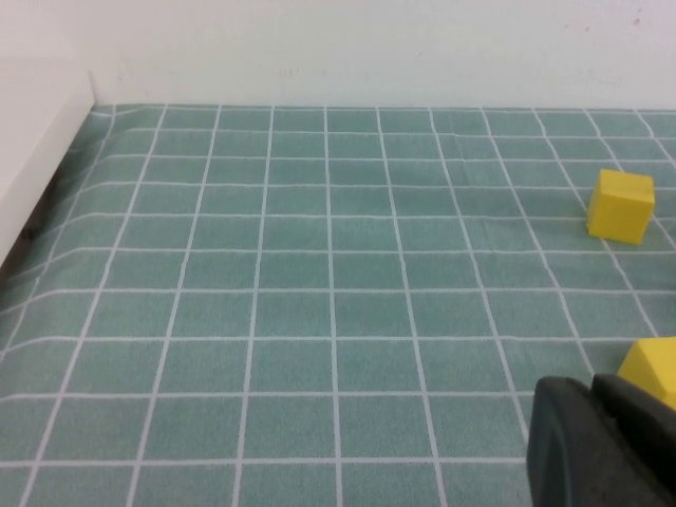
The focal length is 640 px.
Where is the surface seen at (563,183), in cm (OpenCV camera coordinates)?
(18.0, -6.3, 52.4)

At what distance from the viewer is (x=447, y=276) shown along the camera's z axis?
0.429 m

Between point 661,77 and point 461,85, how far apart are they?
0.627ft

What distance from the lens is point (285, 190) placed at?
19.71 inches

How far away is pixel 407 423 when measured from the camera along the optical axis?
337 mm

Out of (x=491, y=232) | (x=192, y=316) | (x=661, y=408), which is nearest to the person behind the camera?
(x=661, y=408)

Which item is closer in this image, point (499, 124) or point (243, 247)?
point (243, 247)

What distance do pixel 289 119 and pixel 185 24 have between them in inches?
4.72

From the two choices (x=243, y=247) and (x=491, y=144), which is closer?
(x=243, y=247)

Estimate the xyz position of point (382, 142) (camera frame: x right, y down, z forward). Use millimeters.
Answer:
(37, -105, 564)

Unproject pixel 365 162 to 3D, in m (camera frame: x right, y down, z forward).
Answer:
(0.021, -0.083, 0.538)

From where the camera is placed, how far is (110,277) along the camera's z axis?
0.415 m

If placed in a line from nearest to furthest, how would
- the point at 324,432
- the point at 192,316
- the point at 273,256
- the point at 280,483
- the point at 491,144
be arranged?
the point at 280,483 < the point at 324,432 < the point at 192,316 < the point at 273,256 < the point at 491,144

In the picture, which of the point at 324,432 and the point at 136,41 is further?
the point at 136,41

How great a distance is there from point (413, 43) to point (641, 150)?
22.3 centimetres

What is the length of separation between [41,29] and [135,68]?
3.23 inches

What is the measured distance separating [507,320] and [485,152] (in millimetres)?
206

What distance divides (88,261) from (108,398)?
12.0cm

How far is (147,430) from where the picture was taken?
32.8cm

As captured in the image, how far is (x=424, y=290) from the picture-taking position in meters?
0.416

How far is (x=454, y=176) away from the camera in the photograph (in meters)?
0.525

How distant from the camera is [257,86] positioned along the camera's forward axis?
0.602 metres

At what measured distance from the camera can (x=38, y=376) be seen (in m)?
0.352
